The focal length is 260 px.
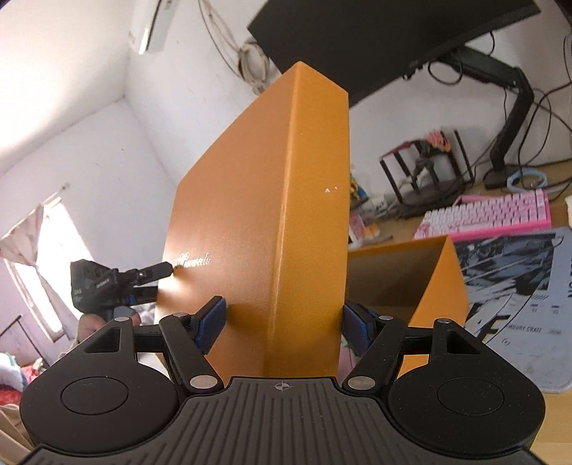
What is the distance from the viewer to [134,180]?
95.74 inches

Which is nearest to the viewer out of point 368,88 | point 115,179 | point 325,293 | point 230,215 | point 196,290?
point 325,293

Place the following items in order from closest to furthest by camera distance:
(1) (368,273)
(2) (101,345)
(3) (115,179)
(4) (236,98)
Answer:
(2) (101,345) < (1) (368,273) < (4) (236,98) < (3) (115,179)

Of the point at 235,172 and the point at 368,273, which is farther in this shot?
the point at 368,273

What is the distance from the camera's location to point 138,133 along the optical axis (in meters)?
2.44

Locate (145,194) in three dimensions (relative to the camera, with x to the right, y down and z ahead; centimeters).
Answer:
(-140.9, -46.3, 246.4)

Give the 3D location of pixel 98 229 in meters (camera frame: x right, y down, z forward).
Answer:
(-1.903, -0.112, 2.292)

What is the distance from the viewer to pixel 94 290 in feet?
0.89

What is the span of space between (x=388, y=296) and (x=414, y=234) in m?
0.26

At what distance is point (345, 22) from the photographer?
0.40 m

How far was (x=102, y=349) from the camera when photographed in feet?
0.22

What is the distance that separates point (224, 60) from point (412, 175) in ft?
3.25

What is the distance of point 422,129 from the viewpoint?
0.66 meters

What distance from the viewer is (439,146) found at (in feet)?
2.03

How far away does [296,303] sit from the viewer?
0.11m

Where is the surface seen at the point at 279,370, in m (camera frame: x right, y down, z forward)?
(-0.001, 0.054, 0.103)

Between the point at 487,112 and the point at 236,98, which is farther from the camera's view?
the point at 236,98

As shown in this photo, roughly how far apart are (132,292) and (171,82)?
68.49 inches

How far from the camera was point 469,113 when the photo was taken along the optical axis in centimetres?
51.9

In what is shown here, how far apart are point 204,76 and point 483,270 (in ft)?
4.87

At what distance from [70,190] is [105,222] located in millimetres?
609

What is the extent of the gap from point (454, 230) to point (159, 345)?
0.52 m

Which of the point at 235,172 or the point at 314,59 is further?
the point at 314,59
